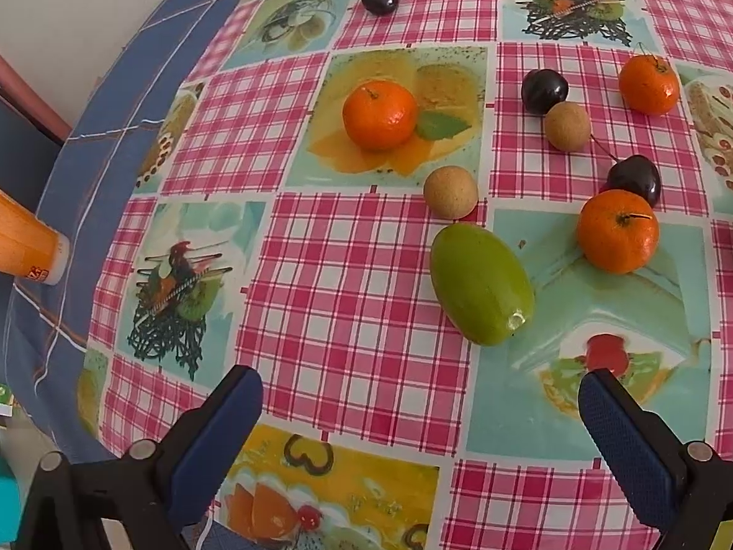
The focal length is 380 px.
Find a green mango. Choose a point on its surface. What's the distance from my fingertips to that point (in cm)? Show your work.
Where the fingertips would meet: at (416, 356), depth ≈ 13.1 cm
Green mango: at (481, 285), depth ≈ 14.1 cm
Forward = object depth - fingertip depth = 14.1 - 13.1 = 1.0 cm
Right of the fingertips ≈ 2.4 cm
Down from the fingertips ≈ -2.4 cm
Distance = √(forward² + right² + down²) = √(1.0² + 2.4² + (-2.4)²) = 3.5 cm
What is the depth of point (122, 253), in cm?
23.6
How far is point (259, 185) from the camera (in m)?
0.223
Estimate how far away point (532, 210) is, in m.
0.180
